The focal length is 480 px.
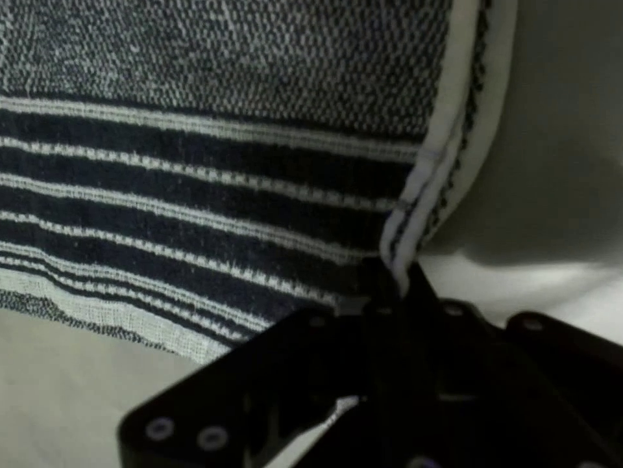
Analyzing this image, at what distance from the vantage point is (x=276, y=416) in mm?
107

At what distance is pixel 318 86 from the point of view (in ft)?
0.51

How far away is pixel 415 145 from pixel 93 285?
0.16 metres

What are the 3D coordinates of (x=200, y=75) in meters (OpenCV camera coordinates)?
(-0.039, -0.056, 0.168)

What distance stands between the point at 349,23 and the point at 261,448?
12.1 cm

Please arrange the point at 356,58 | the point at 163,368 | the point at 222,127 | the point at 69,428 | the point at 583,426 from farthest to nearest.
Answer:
the point at 69,428 → the point at 163,368 → the point at 222,127 → the point at 356,58 → the point at 583,426

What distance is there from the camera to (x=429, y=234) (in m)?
0.16

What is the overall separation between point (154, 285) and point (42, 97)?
0.295 ft

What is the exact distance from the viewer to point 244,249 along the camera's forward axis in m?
0.18

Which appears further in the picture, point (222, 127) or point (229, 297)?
point (229, 297)

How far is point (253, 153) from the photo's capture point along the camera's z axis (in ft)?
0.55

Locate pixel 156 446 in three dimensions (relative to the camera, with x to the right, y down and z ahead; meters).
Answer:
(-0.026, 0.036, 0.080)

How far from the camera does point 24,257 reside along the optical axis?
0.23m

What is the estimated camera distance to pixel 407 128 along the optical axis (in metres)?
0.15

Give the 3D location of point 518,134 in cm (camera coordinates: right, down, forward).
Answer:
(7.1, -3.4, 16.4)

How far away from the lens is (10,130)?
0.21 m

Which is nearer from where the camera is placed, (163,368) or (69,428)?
(163,368)

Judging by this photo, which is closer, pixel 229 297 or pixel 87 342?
pixel 229 297

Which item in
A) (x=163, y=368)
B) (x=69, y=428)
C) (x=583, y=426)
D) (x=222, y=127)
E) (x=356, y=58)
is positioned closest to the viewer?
(x=583, y=426)

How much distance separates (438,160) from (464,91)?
0.02 m

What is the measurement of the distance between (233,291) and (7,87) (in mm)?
129

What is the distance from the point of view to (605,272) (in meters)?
0.17
